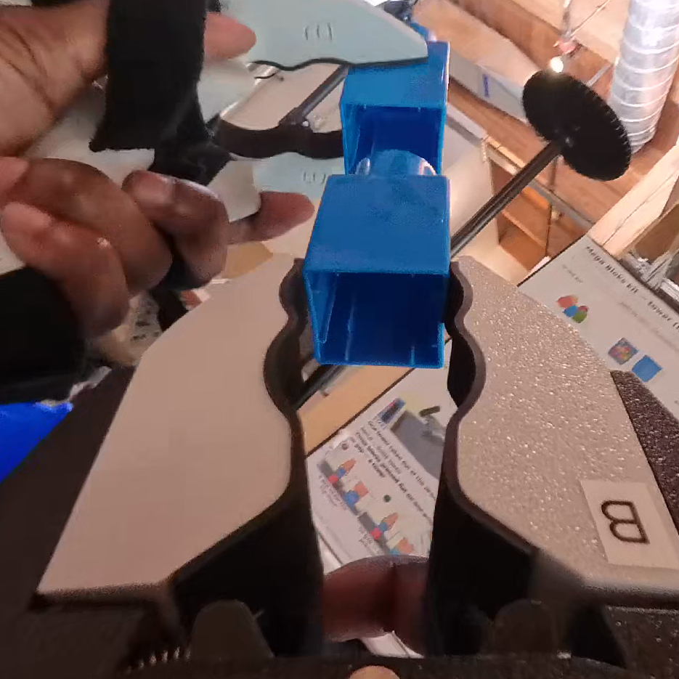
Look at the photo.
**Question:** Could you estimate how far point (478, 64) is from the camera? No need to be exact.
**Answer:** 343cm

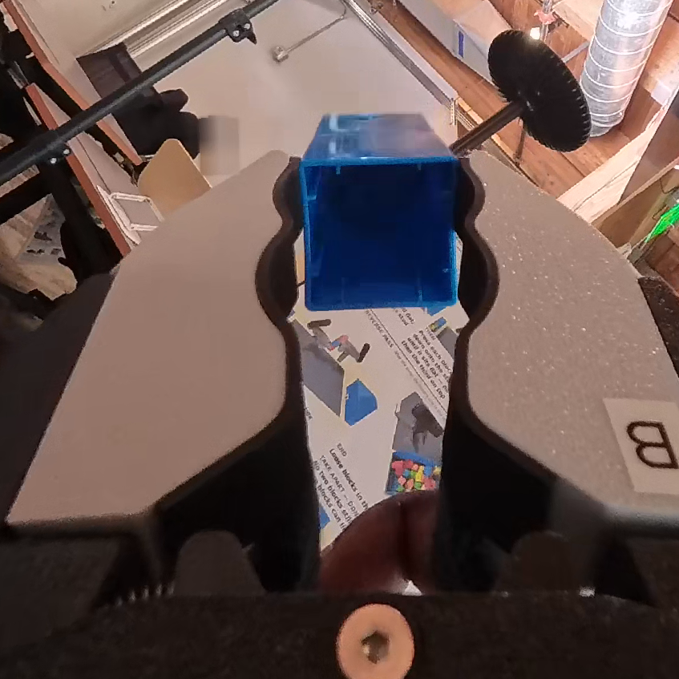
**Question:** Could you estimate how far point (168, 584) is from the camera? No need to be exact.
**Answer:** 7cm

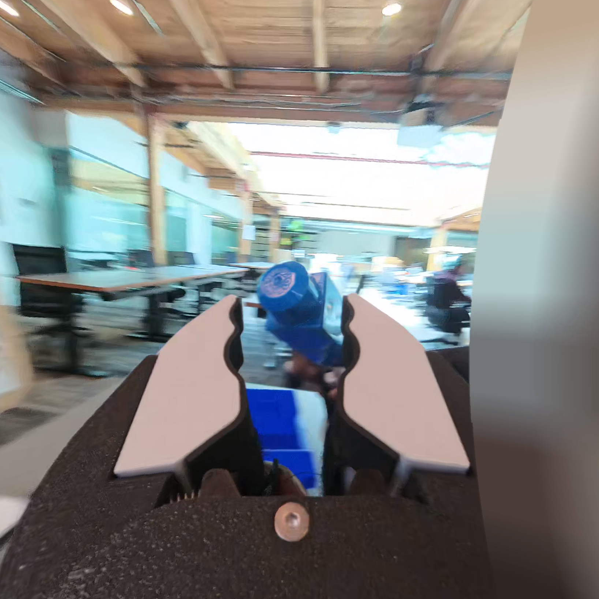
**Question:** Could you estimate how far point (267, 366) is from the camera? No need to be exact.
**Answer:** 283cm

